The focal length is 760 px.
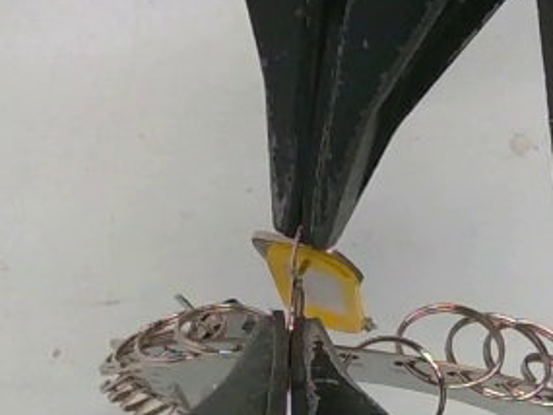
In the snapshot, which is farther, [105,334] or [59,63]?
[59,63]

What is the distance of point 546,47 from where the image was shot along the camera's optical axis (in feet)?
1.37

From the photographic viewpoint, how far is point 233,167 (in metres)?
0.41

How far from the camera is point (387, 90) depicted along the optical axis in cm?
12.7

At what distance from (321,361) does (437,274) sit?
0.26 meters

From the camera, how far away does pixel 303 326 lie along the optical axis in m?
0.14

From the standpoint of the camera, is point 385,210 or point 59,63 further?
point 59,63

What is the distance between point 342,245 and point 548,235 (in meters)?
0.10

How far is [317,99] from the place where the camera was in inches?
5.25

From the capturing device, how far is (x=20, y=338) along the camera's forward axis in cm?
38.3

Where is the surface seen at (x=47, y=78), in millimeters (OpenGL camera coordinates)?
(-134, 75, -453)

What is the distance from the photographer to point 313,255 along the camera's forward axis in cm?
15.7

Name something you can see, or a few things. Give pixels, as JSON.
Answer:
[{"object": "yellow-capped key", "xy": [325, 287]}, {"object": "keyring", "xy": [486, 383]}]

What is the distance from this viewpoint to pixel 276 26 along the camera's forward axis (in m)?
0.12

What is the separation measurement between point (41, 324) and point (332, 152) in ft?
0.95

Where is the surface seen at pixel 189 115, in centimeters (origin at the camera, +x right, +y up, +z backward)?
(-4.8, 5.1, -42.7)

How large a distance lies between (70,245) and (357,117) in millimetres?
301
